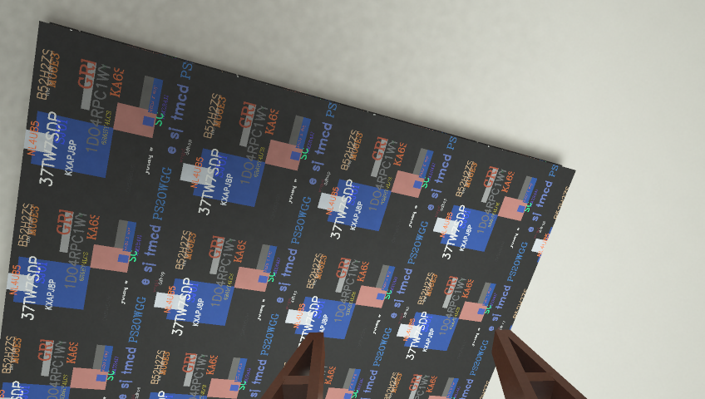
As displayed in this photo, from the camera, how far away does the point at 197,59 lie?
0.165m

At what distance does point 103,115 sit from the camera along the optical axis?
15.4 cm

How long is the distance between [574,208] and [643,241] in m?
0.050

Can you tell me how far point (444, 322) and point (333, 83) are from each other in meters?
0.114

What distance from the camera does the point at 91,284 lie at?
169 mm

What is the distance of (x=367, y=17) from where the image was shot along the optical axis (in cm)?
17.4

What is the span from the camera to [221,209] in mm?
172

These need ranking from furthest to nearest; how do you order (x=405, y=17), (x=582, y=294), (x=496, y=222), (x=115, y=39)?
(x=582, y=294) → (x=496, y=222) → (x=405, y=17) → (x=115, y=39)

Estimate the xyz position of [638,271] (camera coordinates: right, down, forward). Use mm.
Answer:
(147, 37, 247)

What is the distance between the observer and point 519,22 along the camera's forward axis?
189 mm

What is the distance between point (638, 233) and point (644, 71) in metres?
0.080

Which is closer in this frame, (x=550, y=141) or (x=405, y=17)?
(x=405, y=17)

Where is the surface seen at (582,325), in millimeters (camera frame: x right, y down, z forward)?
(120, 66, 249)

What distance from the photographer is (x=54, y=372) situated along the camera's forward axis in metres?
0.176

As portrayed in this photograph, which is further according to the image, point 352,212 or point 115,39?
point 352,212

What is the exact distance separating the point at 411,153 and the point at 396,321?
7.4 centimetres

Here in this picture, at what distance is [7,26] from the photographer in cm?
14.8
